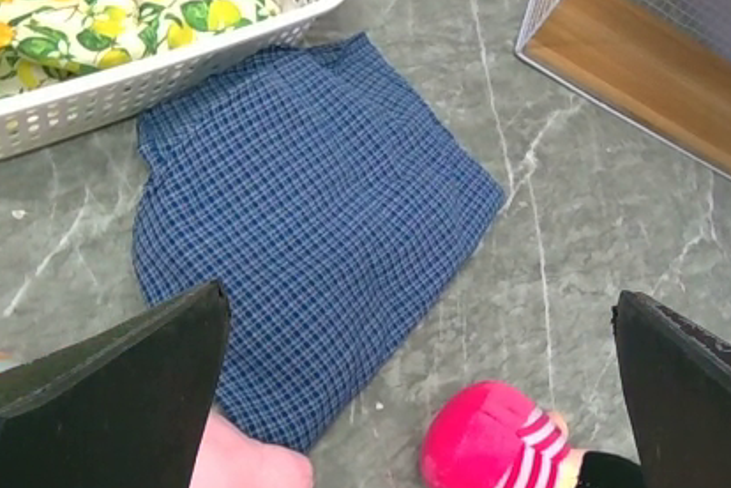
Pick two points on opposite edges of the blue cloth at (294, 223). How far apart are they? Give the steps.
Physical span ≈ 22.7 cm
Opposite edges: (180, 97), (400, 341)
Span in pixels = sqrt((400 - 180)^2 + (341 - 97)^2) = 329 px
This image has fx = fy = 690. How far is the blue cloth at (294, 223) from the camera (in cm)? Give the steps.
Depth = focal length * physical span / span in pixels = 690 * 22.7 / 329 = 47.6 cm
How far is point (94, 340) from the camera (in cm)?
10.9
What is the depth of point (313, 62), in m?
0.520
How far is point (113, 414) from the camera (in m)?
0.100
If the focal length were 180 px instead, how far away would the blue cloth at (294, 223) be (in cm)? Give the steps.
Depth = focal length * physical span / span in pixels = 180 * 22.7 / 329 = 12.4 cm
